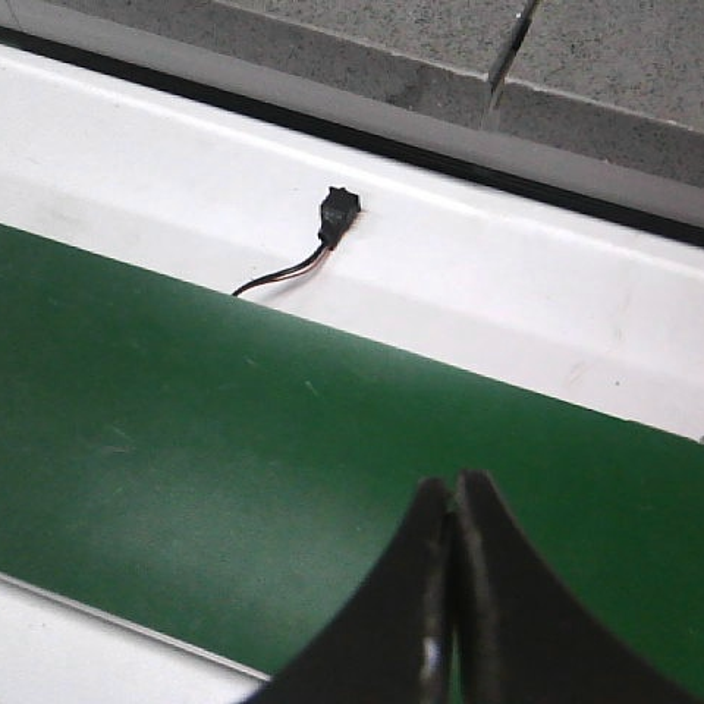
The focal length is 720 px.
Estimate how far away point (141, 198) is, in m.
0.47
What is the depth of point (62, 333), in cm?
33.4
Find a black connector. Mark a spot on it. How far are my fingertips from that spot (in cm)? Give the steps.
Where the fingertips would meet: pixel (462, 531), depth ≈ 11.7 cm
Black connector: pixel (341, 206), depth ≈ 45.4 cm
Forward = object depth − fingertip depth = 45.4 − 11.7 = 33.7 cm
Right of the fingertips ≈ -7.5 cm
Down from the fingertips ≈ -11.4 cm
Total distance = √(forward² + right² + down²) = √(33.7² + (-7.5)² + (-11.4)²) = 36.4 cm
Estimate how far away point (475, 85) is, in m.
0.41
